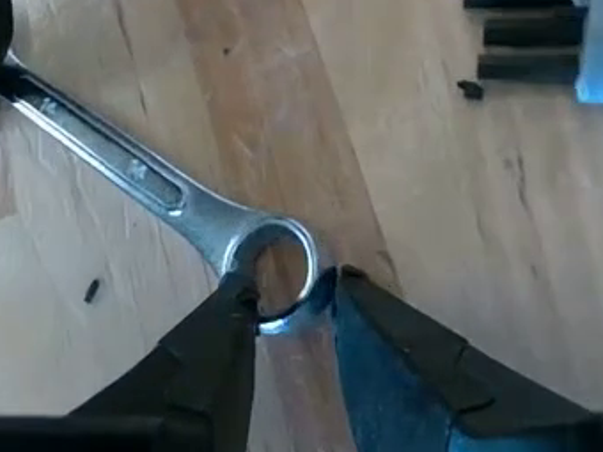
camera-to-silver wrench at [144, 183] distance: 11.9 cm
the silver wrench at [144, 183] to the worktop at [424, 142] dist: 5.7 cm
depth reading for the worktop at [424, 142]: 10.5 cm
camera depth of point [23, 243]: 12.9 cm
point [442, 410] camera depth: 6.4 cm
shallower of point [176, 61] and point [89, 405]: point [89, 405]
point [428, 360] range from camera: 7.3 cm
